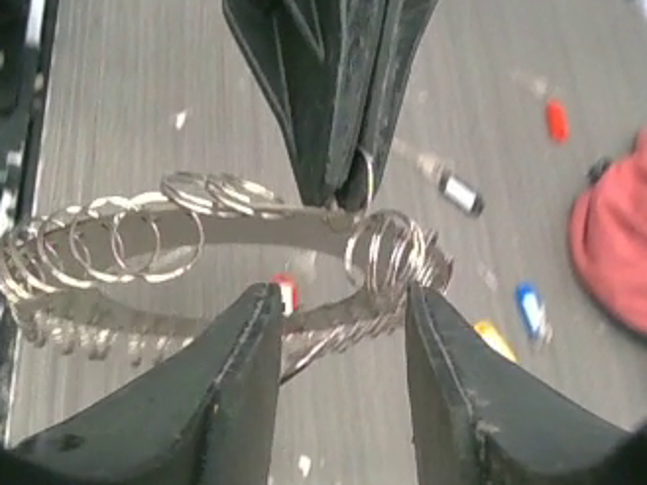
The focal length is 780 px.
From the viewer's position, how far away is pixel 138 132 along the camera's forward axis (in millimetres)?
592

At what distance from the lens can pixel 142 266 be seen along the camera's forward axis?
196 mm

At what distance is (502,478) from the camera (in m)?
0.058

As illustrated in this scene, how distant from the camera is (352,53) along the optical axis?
0.609 feet

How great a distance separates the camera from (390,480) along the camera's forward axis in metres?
0.554

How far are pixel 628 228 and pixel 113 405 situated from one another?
0.690 meters

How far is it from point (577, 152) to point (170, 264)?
2.195 feet

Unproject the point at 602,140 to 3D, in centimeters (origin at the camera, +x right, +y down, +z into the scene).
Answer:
(30.1, -11.0, 81.7)

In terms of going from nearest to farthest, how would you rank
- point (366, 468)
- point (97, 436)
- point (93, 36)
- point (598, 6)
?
1. point (97, 436)
2. point (366, 468)
3. point (93, 36)
4. point (598, 6)

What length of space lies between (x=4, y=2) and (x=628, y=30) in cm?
72.1

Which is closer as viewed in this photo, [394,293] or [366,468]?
[394,293]

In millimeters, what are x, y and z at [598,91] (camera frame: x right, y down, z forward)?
(311, -171, 853)

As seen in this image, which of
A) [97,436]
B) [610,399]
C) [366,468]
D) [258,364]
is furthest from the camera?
[610,399]

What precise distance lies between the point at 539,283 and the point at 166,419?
2.108 ft

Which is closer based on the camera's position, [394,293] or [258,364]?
[258,364]

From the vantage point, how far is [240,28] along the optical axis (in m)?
0.220

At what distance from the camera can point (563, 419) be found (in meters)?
0.082

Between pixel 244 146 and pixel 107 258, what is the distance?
440mm

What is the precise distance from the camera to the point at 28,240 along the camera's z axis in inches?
7.81

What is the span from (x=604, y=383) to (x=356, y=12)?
0.573m

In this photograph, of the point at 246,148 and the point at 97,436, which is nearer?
the point at 97,436

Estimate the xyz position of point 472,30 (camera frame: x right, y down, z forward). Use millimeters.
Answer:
(159, -226, 808)

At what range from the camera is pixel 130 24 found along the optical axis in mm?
632
